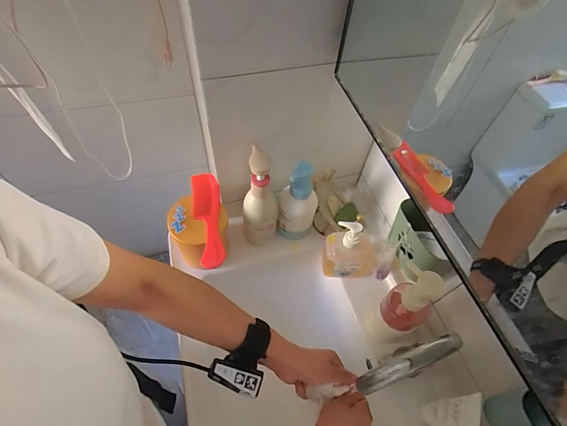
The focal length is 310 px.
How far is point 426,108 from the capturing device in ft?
3.541

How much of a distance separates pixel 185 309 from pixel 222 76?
32.7cm

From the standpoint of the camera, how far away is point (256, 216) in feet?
2.033

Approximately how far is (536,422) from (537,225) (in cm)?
29.3

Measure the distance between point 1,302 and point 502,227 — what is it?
63.5cm

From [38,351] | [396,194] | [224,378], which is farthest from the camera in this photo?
[396,194]

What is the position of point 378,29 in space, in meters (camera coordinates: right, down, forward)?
(0.141, -0.273, 0.466)

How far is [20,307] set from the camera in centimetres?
21.3

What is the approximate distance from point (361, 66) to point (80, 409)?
55.4 centimetres

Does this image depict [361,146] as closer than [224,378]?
No

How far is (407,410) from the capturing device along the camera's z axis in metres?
0.563

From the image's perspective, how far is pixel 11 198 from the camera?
234mm

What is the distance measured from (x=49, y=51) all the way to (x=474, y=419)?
1.050 meters

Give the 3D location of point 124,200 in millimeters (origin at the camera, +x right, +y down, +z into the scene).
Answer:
(-584, -44, 1148)

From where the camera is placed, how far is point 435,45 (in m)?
0.509

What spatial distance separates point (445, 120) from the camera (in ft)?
4.124

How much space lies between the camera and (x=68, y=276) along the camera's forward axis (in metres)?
0.269

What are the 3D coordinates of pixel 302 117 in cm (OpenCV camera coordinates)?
(3.4, -17.3, 56.6)

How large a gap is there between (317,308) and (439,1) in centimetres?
64.1

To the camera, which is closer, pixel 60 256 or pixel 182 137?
pixel 60 256

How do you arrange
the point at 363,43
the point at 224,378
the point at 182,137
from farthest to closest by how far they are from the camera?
the point at 182,137 > the point at 363,43 > the point at 224,378

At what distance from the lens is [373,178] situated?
0.725m

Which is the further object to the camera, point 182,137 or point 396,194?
point 182,137
